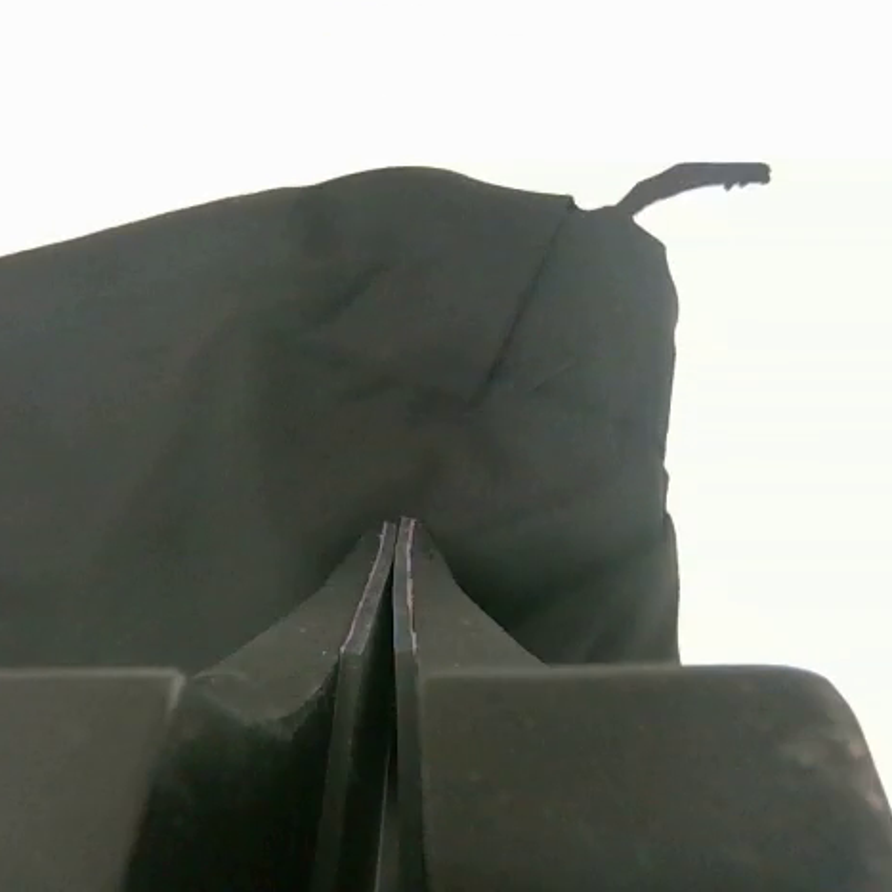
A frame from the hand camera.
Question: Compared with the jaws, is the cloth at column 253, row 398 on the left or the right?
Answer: left

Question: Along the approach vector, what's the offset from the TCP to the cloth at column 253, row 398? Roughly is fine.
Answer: 6cm

